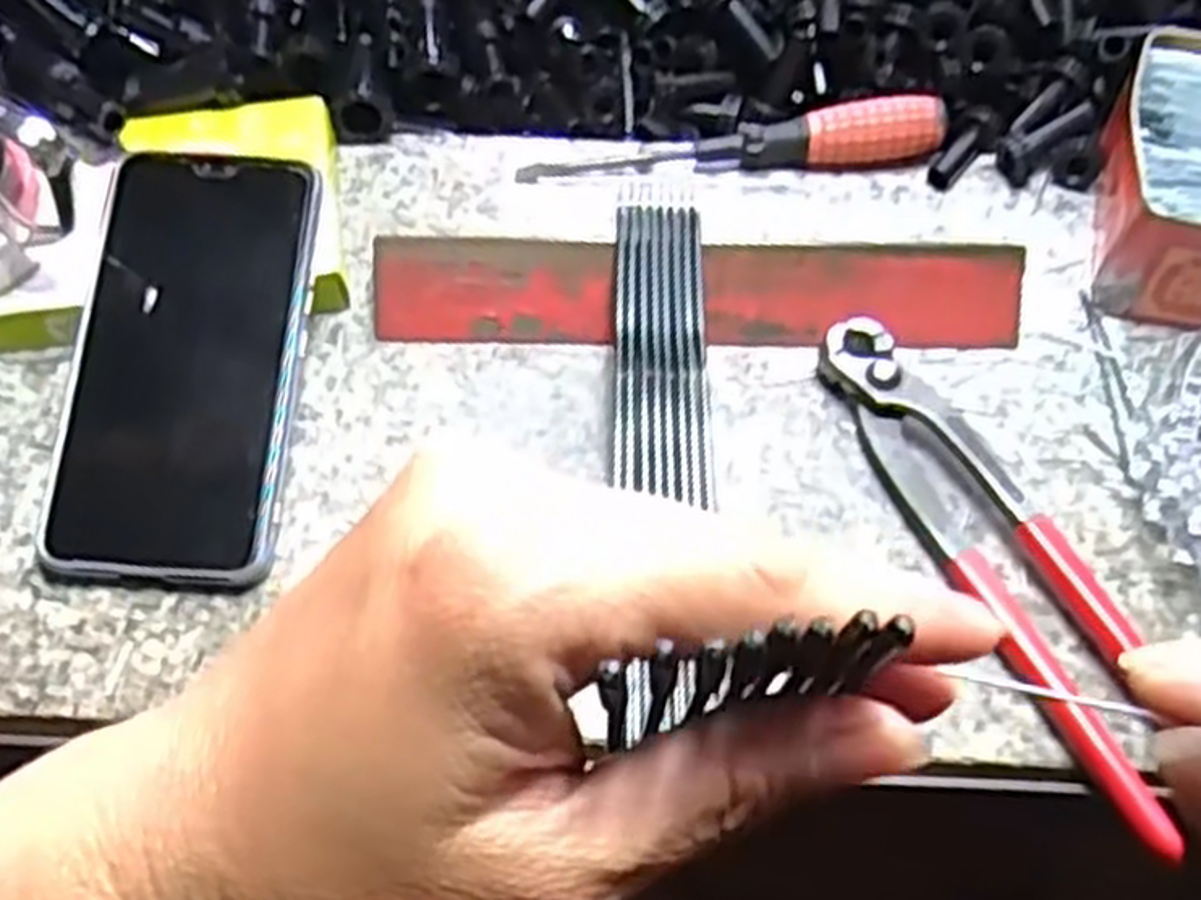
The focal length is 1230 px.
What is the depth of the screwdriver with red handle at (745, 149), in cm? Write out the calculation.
Edge pixels: (516, 178), (947, 123)
True size ≈ 17.0 cm
Size in pixels = √((947 − 516)² + (178 − 123)²) = 434 px
Depth = focal length × true size / size in pixels = 1230 × 17.0 / 434 = 48.2 cm
